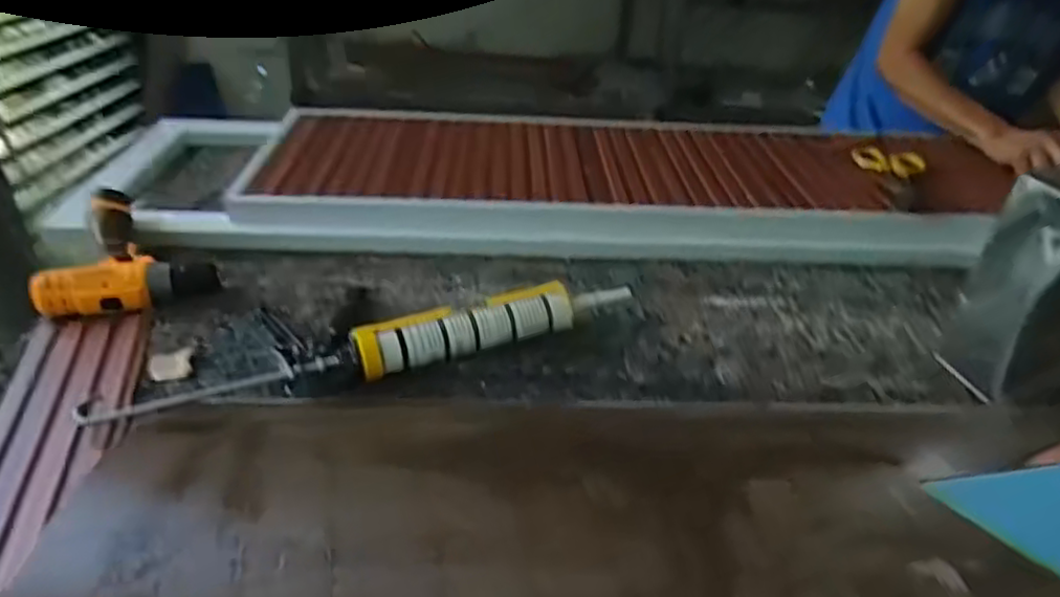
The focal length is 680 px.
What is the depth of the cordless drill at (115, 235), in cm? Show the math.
Edge pixels: (28, 281), (221, 283)
Real span ≈ 23.9 cm
Apparent span = √((221 − 28)² + (283 − 281)²) = 193 px
Depth = focal length × real span / apparent span = 680 × 23.9 / 193 = 84.2 cm
